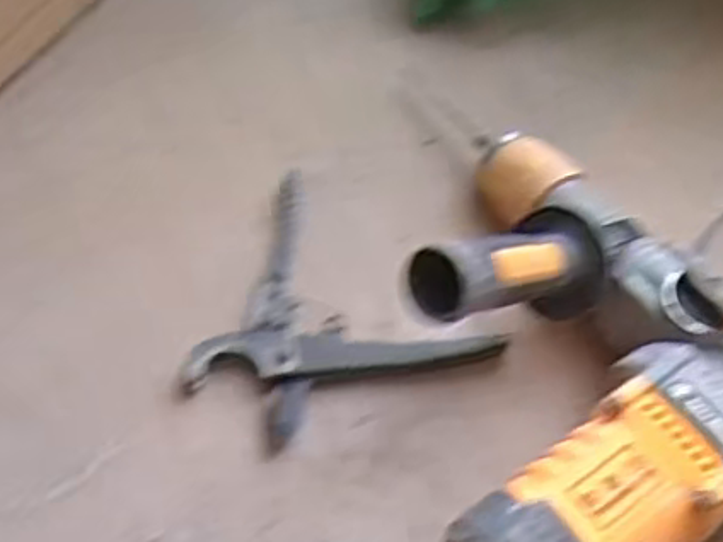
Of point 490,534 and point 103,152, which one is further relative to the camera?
point 103,152

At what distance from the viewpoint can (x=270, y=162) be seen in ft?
2.210

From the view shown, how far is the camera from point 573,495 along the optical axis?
0.501 m

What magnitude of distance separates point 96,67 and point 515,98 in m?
0.295

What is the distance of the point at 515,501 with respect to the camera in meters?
0.497

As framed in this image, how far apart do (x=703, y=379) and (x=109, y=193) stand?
0.373 metres

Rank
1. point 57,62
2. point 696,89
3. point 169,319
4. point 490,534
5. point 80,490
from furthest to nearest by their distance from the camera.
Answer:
1. point 696,89
2. point 57,62
3. point 169,319
4. point 80,490
5. point 490,534

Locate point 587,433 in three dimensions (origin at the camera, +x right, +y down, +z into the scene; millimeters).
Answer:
(119, 86, 527)

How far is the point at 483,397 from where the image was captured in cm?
61.1

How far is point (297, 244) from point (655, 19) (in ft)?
1.122

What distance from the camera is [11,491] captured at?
56.6 centimetres

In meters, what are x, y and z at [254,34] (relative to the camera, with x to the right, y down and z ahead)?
(-0.077, -0.170, 0.727)

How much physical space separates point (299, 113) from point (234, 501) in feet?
0.900

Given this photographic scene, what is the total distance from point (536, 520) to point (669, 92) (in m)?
0.394

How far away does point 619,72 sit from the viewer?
749mm

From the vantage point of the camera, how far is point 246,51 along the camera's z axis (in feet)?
2.353

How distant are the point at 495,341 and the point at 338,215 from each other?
135mm

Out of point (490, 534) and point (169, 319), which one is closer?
point (490, 534)

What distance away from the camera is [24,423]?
58.3 cm

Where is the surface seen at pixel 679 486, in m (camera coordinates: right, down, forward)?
(0.160, 0.109, 0.502)

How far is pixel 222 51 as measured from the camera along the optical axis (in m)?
0.714

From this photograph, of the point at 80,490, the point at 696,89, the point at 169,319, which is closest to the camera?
the point at 80,490
